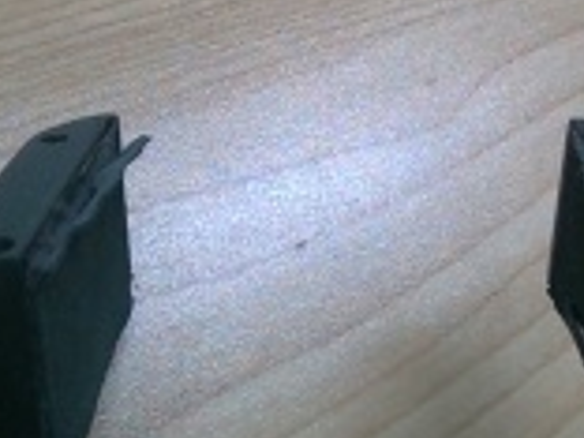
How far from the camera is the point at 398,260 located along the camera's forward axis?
4.79 inches

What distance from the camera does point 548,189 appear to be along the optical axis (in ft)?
0.441

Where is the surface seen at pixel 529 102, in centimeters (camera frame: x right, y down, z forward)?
(4.2, -2.0, 14.1)

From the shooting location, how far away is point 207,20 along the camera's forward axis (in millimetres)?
129

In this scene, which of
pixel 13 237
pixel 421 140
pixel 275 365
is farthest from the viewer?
pixel 421 140

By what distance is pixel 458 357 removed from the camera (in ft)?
0.387

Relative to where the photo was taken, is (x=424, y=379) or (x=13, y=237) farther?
(x=424, y=379)

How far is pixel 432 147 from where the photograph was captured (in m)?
0.131

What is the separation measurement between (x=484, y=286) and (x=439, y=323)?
0.010m

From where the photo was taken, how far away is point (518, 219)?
0.131 m

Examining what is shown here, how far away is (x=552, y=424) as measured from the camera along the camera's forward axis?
0.387ft

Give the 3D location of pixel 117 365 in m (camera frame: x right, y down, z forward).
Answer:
(-0.022, 0.019, 0.104)

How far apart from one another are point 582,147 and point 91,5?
7.5cm

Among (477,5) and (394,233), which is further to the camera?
(477,5)

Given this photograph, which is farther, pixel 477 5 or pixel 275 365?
pixel 477 5

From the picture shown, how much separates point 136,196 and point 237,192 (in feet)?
0.048

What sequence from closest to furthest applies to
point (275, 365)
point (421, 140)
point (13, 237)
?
1. point (13, 237)
2. point (275, 365)
3. point (421, 140)

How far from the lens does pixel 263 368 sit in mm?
109

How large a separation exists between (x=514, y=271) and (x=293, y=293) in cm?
3.6

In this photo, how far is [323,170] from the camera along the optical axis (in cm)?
12.4

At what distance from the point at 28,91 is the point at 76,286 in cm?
4.9

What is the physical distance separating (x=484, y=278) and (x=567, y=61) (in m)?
0.049

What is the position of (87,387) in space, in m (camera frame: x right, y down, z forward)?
(-0.020, 0.017, 0.082)
